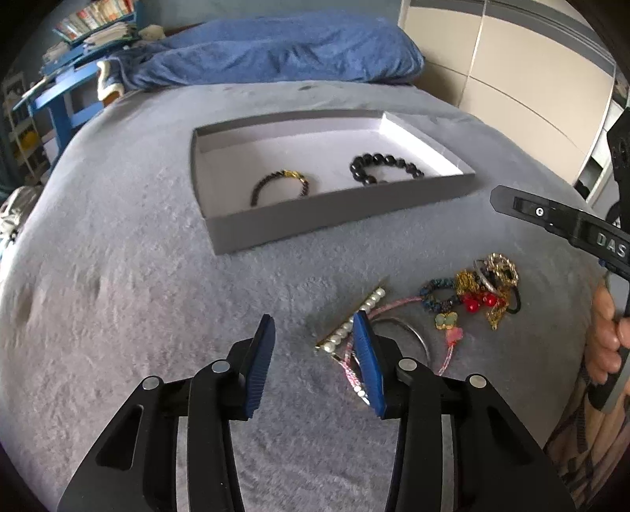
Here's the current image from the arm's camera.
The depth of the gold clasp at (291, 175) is 23.0 cm.
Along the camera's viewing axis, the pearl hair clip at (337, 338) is 13.3 cm out.
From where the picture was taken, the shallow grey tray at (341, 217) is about 18.8 cm away.
